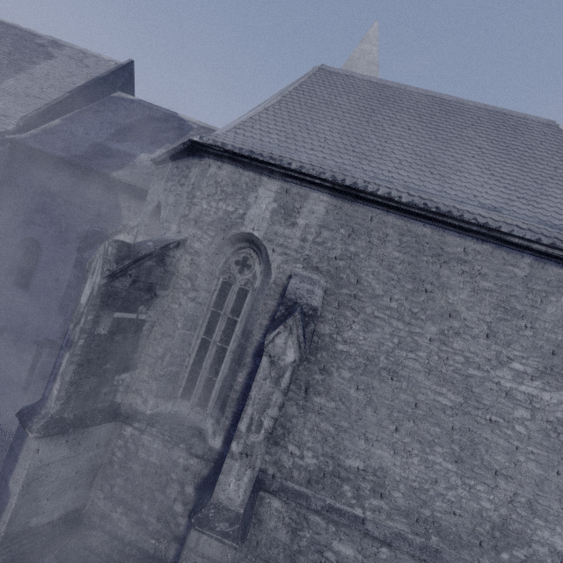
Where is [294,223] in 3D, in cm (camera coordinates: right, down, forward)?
(24, -108, 519)

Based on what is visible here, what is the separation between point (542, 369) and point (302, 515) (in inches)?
180

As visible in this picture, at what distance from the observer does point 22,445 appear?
4.38 m

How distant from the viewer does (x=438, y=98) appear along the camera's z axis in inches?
307

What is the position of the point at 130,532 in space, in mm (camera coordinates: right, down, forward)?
(-2745, 4569, 5121)

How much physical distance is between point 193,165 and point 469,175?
18.3ft

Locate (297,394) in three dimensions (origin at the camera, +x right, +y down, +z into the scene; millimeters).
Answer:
(290, 2011, 5008)

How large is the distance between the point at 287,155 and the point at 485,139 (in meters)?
5.03

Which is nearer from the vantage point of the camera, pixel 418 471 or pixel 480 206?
pixel 418 471

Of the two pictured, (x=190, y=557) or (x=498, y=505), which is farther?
(x=498, y=505)

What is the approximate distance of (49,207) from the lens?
10211 mm

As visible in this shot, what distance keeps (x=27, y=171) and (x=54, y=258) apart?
329cm

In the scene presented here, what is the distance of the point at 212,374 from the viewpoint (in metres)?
5.50

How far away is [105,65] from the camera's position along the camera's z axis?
44.5ft

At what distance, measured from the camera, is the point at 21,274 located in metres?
10.4

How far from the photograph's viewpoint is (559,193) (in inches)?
220

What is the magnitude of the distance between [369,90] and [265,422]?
863cm

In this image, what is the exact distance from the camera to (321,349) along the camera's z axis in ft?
16.4

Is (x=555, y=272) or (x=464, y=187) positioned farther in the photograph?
(x=464, y=187)

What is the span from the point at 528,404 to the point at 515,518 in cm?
179

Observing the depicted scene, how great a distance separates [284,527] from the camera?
4746mm
